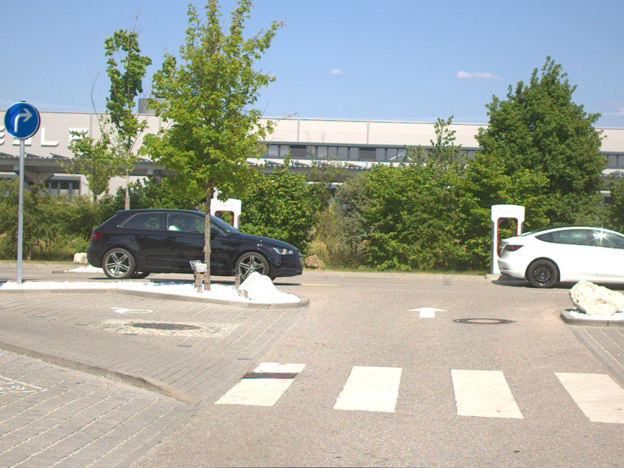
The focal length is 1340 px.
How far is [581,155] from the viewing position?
37007mm

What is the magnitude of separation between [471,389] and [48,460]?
15.2 feet

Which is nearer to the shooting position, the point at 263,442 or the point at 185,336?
the point at 263,442

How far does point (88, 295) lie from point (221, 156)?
308 cm

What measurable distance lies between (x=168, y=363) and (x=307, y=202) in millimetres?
22839

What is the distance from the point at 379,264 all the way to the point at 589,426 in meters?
26.0

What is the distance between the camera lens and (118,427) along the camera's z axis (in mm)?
9740

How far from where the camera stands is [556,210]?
116 feet

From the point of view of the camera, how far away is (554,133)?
121ft

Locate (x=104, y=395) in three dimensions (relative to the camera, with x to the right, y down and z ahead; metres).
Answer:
(-1.76, 1.37, 11.38)

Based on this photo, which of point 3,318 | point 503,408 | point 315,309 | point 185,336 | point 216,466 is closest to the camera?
point 216,466

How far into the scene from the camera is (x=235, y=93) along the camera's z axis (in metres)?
20.9

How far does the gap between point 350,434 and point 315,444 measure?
20.6 inches

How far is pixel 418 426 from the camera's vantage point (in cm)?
996

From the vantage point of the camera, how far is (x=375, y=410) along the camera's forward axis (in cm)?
1063

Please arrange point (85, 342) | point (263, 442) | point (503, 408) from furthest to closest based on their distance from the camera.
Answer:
point (85, 342) > point (503, 408) > point (263, 442)

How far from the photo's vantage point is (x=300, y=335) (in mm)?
16183

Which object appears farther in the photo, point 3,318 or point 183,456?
point 3,318

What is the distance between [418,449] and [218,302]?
11.7m

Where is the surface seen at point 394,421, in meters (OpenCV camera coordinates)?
(0.62, 1.40, 10.09)

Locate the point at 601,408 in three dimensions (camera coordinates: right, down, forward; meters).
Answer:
(2.34, 1.39, 10.80)

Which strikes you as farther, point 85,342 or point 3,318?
point 3,318

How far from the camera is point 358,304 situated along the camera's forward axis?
20134mm
